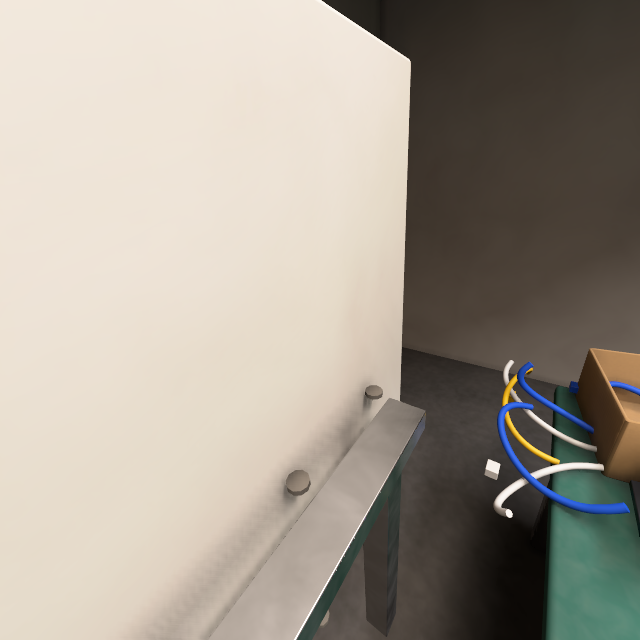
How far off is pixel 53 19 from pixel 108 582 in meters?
0.27

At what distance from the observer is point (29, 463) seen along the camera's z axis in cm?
13.0

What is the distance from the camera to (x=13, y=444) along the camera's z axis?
0.12 metres

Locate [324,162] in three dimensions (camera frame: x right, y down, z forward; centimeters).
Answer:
(0.4, -13.4, 25.2)

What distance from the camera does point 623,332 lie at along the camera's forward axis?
1817mm

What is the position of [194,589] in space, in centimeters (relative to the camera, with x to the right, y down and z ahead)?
(-9.4, 20.2, 22.2)

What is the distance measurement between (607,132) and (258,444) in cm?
231.0

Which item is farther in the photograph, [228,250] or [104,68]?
[228,250]

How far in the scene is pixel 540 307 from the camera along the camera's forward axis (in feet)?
6.65

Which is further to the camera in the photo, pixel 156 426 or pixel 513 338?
pixel 513 338

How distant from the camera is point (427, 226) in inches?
89.18

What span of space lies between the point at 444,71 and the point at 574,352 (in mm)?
2027

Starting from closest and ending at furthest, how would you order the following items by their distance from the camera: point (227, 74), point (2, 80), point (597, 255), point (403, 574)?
point (2, 80) → point (227, 74) → point (403, 574) → point (597, 255)

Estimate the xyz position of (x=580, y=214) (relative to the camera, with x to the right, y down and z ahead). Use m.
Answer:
(1.530, -0.620, 1.732)

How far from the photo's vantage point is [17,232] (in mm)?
114

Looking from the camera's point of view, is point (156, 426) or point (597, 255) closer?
point (156, 426)

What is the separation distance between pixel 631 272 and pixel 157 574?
2461mm

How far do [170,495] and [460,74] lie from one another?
8.167 ft

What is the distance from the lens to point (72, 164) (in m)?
0.12

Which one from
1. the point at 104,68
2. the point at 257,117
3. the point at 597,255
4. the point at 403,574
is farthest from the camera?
the point at 597,255

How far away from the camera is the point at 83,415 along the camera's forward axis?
0.469 feet

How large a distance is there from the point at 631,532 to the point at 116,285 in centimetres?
100.2

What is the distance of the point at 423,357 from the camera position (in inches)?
103.12
